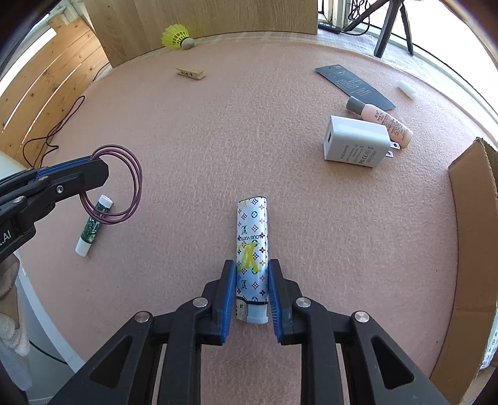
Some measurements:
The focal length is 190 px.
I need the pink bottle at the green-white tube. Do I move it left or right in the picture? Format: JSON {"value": "left"}
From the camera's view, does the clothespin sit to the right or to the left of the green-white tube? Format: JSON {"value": "right"}
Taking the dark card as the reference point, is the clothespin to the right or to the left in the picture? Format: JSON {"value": "left"}
